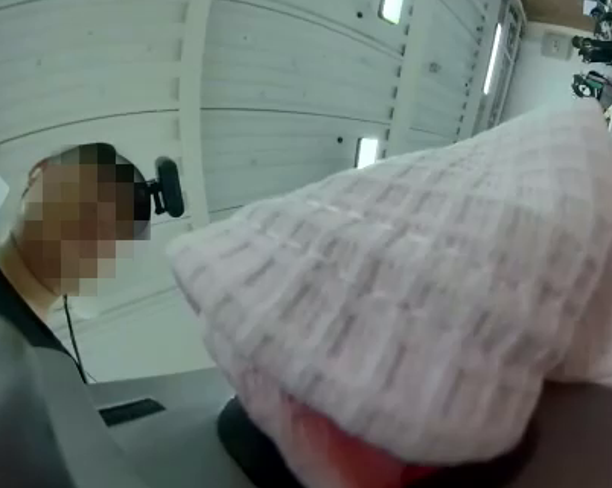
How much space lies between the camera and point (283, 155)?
2.261m

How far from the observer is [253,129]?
1980mm

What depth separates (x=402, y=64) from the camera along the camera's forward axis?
2.299 meters

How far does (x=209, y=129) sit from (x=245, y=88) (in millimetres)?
453

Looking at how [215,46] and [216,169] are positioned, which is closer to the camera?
[215,46]

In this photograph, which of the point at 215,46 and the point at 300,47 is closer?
the point at 215,46

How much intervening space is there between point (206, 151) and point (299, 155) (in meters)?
0.911

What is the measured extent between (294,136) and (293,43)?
87.3 cm

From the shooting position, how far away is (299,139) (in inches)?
88.34

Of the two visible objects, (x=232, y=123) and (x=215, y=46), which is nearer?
(x=215, y=46)

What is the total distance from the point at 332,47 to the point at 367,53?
1.637ft

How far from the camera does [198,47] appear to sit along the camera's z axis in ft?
4.180

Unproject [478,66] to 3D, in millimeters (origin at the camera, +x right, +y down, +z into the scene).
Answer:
(3266, -3723, 2977)

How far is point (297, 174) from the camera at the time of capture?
8.034 ft

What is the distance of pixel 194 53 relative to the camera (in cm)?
130.0

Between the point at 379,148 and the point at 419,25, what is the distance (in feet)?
5.907

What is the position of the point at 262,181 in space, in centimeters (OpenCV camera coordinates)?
(-44.3, -60.7, 228.9)

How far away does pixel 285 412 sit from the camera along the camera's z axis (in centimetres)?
8.5

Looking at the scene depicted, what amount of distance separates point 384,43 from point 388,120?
101.2cm

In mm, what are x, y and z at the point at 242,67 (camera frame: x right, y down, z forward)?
(-603, -1407, 1640)

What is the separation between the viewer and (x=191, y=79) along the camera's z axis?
4.572ft
